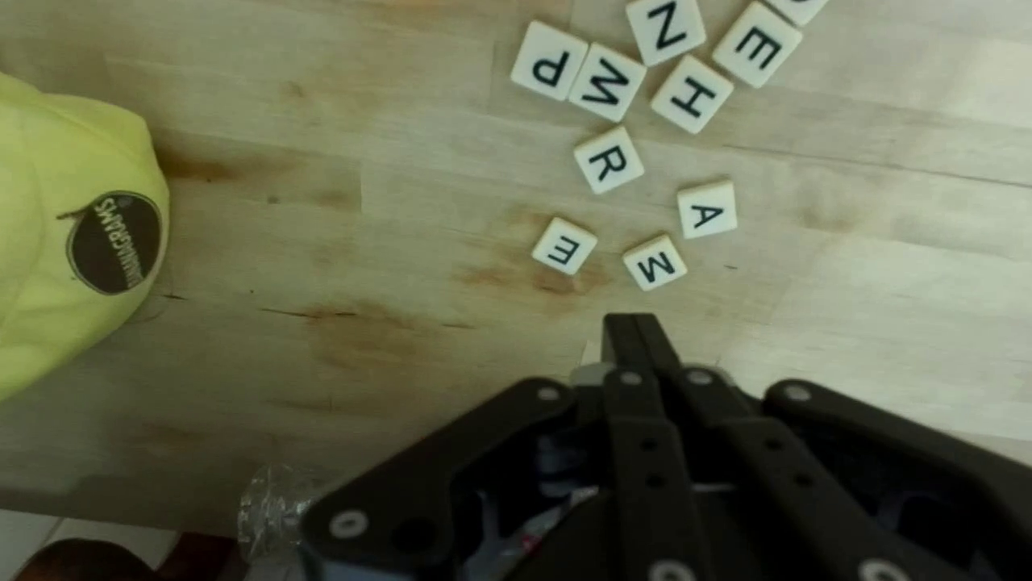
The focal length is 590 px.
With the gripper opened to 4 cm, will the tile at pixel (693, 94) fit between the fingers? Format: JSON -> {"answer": true}
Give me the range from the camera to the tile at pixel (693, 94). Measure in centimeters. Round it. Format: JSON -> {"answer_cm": 18}
